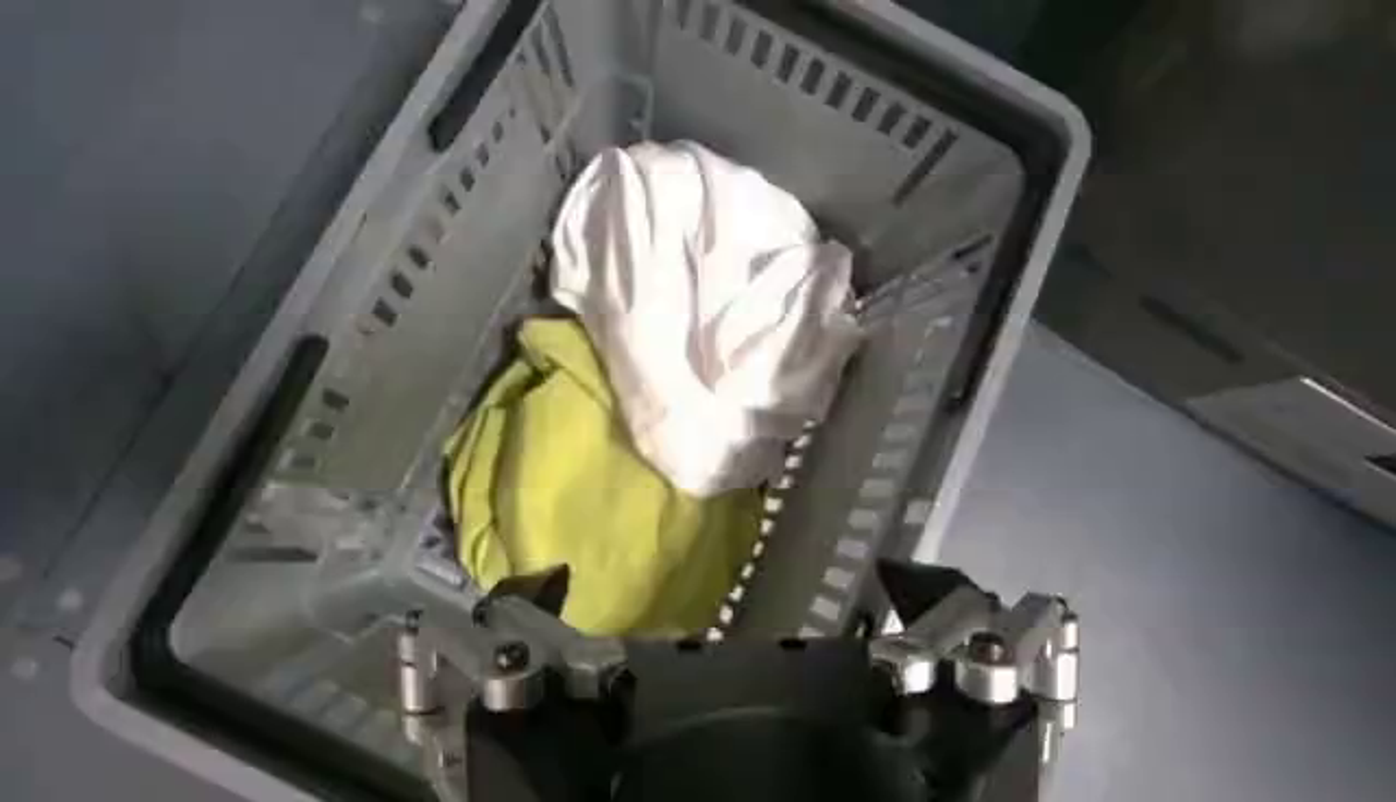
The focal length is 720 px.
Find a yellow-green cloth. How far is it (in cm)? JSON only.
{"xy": [559, 500], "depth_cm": 46.5}
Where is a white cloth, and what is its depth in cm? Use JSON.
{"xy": [701, 277], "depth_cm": 45.9}
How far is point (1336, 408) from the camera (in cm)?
48.8
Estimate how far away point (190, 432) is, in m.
0.516
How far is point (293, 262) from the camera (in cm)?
54.3
